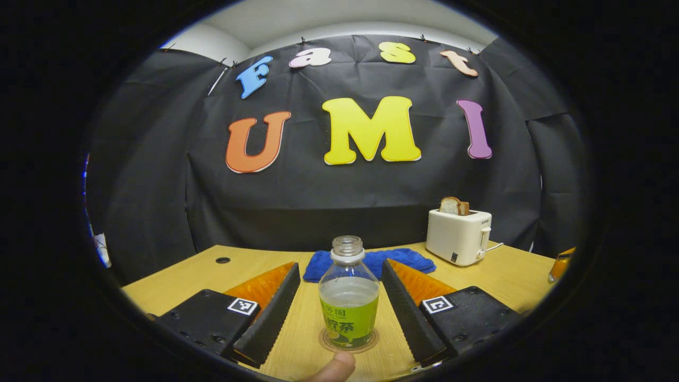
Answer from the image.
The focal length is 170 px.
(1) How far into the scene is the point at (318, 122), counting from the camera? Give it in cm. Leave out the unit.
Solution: 54.2
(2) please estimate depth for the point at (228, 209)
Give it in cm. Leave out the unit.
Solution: 55.4
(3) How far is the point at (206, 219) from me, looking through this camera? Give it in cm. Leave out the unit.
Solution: 56.9
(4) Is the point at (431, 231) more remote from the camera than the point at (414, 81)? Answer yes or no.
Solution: No
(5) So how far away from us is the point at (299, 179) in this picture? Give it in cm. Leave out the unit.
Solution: 53.8
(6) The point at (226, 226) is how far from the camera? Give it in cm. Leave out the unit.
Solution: 56.5
